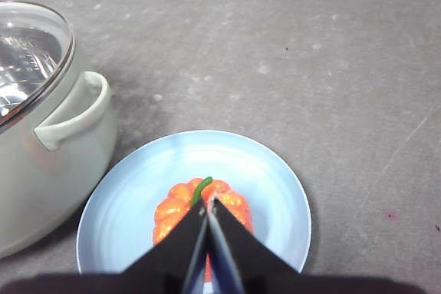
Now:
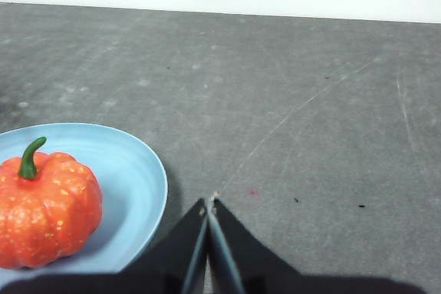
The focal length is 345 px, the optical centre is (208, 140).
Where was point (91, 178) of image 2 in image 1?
[246, 208]
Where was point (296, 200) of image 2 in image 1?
[437, 228]
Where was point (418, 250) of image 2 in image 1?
out of view
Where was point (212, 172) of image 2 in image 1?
[345, 186]
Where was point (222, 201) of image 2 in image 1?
[359, 223]
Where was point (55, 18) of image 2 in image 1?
out of view
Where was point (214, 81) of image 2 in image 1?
[339, 67]
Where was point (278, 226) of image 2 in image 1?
[418, 256]
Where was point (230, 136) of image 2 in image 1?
[362, 142]
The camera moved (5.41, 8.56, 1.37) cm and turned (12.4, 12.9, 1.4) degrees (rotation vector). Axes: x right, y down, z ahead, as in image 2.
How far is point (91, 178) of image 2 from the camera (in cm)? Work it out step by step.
In image 1: (246, 208)
Lens distortion: small
Corrected for the turn = (246, 208) rotated by (-12.4, -12.9, -1.4) degrees = (170, 291)
Disparity in y = 291 - 178 = 113 px
Pixels from centre = 291 - 140 = 151 px
Depth = (focal length × move down - pixels from centre × move ahead) / disparity = (345 × 8.56 - 151 × 1.37) / 113 = (2953.2 - 206.87) / 113 = 2746.33 / 113 = 24.3 cm
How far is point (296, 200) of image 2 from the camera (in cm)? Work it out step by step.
In image 1: (437, 228)
Lens distortion: small
Corrected for the turn = (437, 228) rotated by (-12.4, -12.9, -1.4) degrees = (353, 293)
Disparity in y = 293 - 200 = 93 px
Pixels from centre = 293 - 140 = 153 px
Depth = (focal length × move down - pixels from centre × move ahead) / disparity = (345 × 8.56 - 153 × 1.37) / 93 = (2953.2 - 209.61) / 93 = 2743.59 / 93 = 29.5 cm
